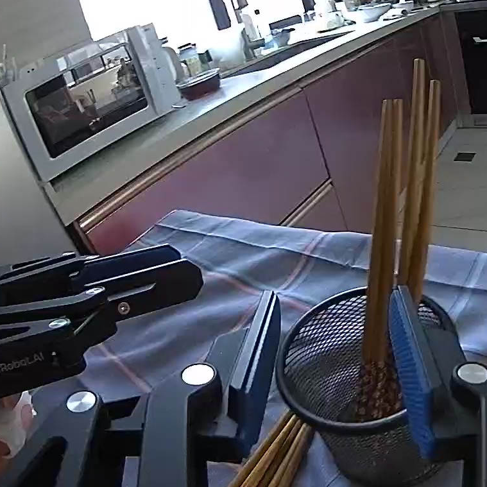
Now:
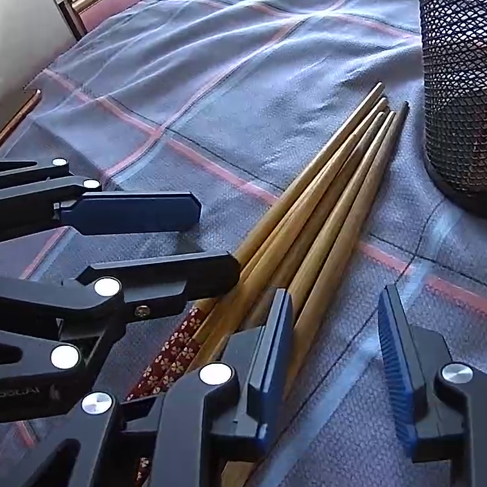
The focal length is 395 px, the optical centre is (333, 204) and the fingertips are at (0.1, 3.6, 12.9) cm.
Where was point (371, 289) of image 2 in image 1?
out of view
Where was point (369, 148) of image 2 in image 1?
[295, 439]
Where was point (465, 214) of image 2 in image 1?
[350, 484]
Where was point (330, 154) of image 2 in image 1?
[271, 441]
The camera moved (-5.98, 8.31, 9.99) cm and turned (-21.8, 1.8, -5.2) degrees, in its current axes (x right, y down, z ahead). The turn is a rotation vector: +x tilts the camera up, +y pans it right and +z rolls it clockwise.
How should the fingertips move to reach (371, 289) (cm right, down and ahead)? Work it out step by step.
Match in image 1: out of view, so can't triangulate
Depth: about 13.7 cm
Right of the camera = (x - centre x) * depth / focal length = (371 - 333) * 13.7 / 395 = 1.3 cm
Down from the camera = (y - centre y) * depth / focal length = (289 - 204) * 13.7 / 395 = 2.9 cm
From the fingertips = (right, down, depth) - fingertips = (1.3, 2.9, 13.7) - (0.1, 3.6, 12.9) = (1.2, -0.7, 0.8) cm
Between the fingers? maybe
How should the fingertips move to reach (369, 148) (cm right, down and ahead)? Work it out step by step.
Match in image 1: (295, 439)
Lens distortion: too large to triangulate
Depth: about 17.5 cm
Right of the camera = (x - centre x) * depth / focal length = (369 - 333) * 17.5 / 395 = 1.6 cm
Down from the camera = (y - centre y) * depth / focal length = (148 - 204) * 17.5 / 395 = -2.5 cm
From the fingertips = (right, down, depth) - fingertips = (1.6, -2.5, 17.5) - (0.1, 3.6, 12.9) = (1.5, -6.1, 4.6) cm
Between the fingers? no
